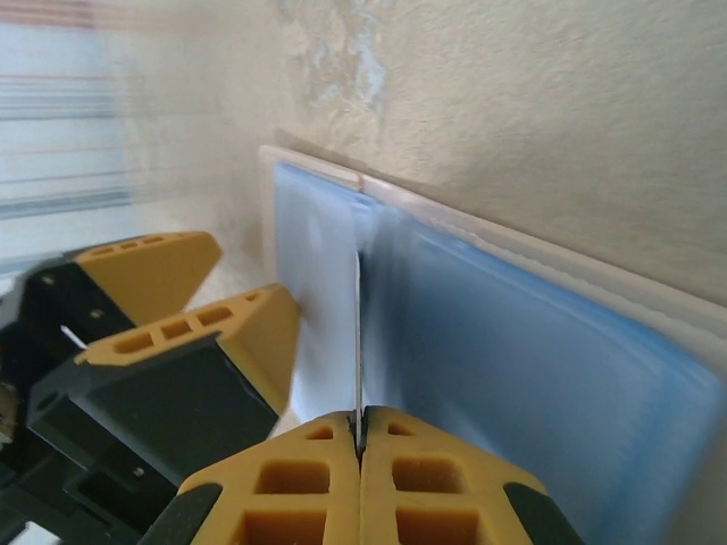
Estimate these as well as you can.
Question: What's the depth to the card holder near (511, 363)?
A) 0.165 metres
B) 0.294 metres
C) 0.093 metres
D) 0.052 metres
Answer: C

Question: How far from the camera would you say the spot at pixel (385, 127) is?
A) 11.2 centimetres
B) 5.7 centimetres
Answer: A

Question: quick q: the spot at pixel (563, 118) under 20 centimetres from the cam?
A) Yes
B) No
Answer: A

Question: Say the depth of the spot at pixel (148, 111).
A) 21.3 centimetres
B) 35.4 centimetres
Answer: B

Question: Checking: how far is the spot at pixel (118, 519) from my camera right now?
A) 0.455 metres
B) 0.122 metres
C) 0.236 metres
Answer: B

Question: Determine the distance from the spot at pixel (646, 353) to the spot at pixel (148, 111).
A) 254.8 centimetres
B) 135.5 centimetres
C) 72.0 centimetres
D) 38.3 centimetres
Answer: D

